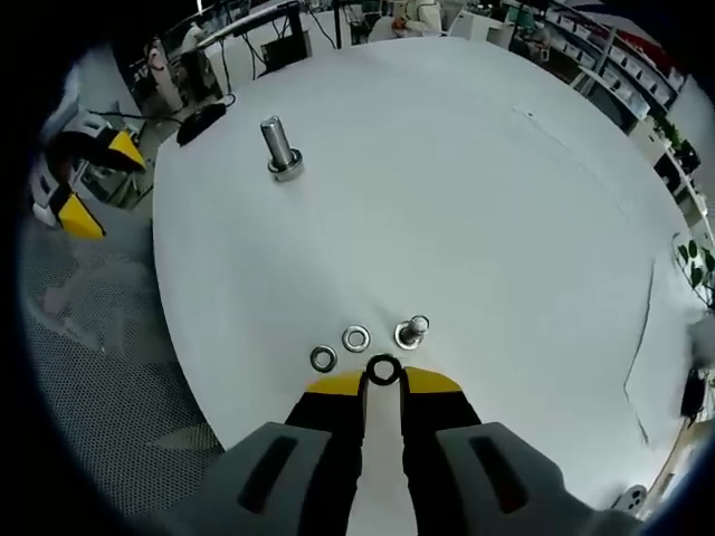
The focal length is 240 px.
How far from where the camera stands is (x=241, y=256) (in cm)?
19.4

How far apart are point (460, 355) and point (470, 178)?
17.5 cm

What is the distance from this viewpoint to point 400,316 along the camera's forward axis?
17.1 cm

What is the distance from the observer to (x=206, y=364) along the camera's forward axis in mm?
156

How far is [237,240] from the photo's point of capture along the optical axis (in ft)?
0.659

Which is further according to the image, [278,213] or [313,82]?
[313,82]

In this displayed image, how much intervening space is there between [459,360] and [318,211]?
0.172 meters

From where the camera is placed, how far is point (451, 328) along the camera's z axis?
0.166 meters

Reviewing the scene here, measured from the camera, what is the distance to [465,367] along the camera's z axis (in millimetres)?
154

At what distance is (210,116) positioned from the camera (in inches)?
11.77

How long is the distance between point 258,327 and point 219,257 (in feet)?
0.280

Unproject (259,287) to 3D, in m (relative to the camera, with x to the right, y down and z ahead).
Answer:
(-0.095, 0.018, 0.182)

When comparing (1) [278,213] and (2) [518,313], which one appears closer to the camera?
(2) [518,313]

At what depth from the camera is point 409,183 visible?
0.217 metres

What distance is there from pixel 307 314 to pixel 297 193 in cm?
12.0

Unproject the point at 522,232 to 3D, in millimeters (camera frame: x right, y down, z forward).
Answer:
(145, -33, 195)

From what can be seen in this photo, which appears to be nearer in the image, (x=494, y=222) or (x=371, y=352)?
(x=371, y=352)
